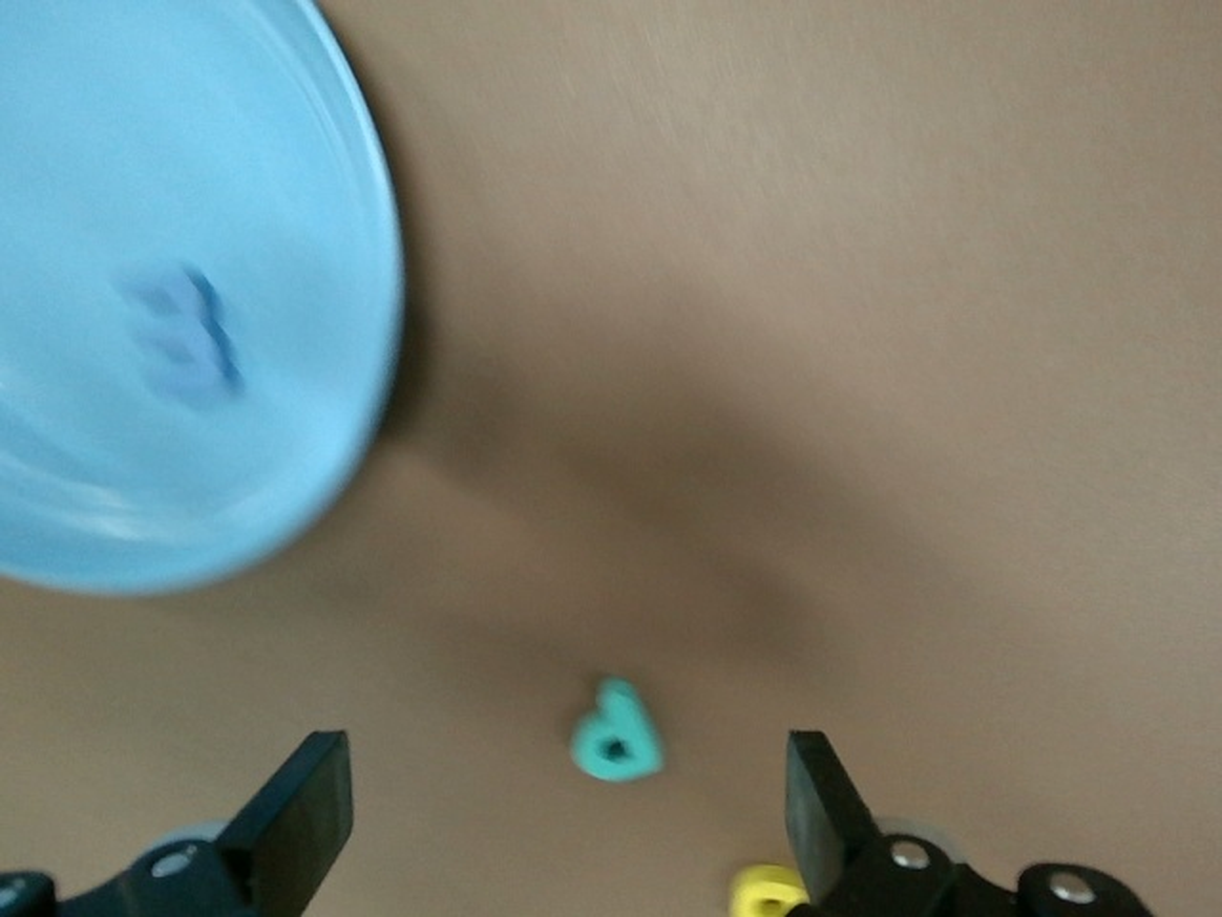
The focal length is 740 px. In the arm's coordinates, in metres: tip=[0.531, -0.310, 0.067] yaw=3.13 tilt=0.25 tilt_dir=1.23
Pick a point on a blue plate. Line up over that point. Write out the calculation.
Blue plate: at (201, 256)
Where the gripper would land: (604, 584)
Error right in the picture ~ -0.111 m
Error up in the picture ~ 0.104 m
Picture right, in the arm's axes = (cos(yaw), sin(yaw)) = (cos(3.13), sin(3.13)) = (-1.000, 0.012)
Picture up, in the arm's axes = (-sin(yaw), cos(yaw)) = (-0.012, -1.000)
Move = error right * picture right + error up * picture up = -0.111 * (-1.000, 0.012) + 0.104 * (-0.012, -1.000) = (0.110, -0.105) m
New position = tip + move = (0.531, -0.310) + (0.110, -0.105) = (0.641, -0.415) m
Length of the move = sqrt(0.110**2 + (-0.105)**2) = 0.152 m
Already lined up (within 0.02 m)? 0.152 >= 0.02, so no
